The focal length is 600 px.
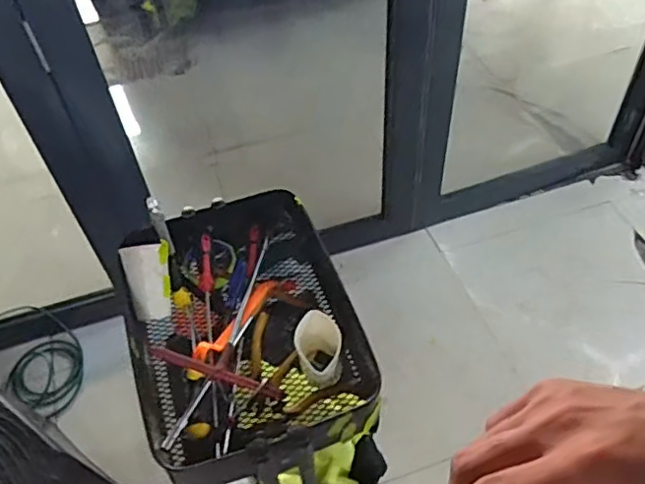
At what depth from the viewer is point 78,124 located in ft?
4.380

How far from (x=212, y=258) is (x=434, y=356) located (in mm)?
899

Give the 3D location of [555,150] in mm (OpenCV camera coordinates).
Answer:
(894, -352, 2324)

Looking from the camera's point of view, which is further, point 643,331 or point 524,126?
point 524,126

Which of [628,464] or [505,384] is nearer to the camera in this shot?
[628,464]

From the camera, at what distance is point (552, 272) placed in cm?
177.0

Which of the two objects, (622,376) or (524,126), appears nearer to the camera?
(622,376)

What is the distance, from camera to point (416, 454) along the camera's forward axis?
1649 mm

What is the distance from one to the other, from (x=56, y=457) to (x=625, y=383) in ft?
4.623

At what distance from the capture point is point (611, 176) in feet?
6.564

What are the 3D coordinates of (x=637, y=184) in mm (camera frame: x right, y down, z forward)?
(1024, -186, 1970)

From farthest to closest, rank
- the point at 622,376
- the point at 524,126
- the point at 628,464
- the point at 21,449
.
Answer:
1. the point at 524,126
2. the point at 622,376
3. the point at 21,449
4. the point at 628,464

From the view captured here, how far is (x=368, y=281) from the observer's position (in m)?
1.747

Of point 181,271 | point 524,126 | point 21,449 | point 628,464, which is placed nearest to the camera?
point 628,464

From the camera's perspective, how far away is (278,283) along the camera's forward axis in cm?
95.7

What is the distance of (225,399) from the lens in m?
0.833

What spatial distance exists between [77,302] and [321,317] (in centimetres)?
116.9

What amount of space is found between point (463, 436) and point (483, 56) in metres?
1.627

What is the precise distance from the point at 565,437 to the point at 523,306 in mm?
1529

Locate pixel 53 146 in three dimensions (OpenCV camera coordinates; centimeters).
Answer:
(-60.9, -21.7, 136.1)

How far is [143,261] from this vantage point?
0.900m

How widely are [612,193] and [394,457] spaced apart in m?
1.089

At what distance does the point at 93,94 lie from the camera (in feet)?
4.252
